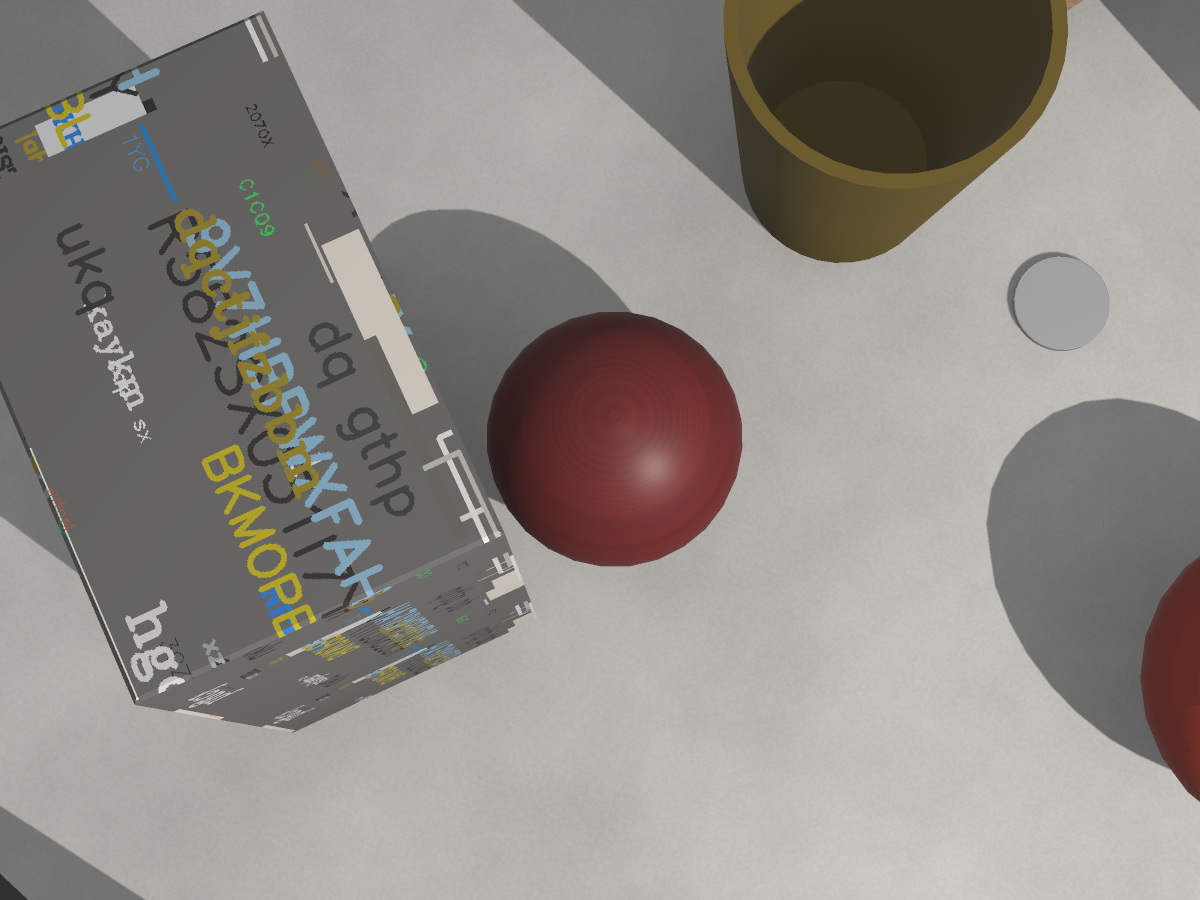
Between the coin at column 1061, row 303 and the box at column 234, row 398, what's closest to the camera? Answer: The box.
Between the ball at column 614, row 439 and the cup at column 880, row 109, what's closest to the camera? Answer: The ball.
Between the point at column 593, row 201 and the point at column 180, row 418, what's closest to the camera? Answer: The point at column 180, row 418.
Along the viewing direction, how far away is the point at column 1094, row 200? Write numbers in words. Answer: Five hundred four millimetres.
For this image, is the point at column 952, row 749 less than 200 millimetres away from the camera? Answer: No.
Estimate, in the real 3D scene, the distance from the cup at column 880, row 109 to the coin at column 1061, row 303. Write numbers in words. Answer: Sixty-three millimetres.
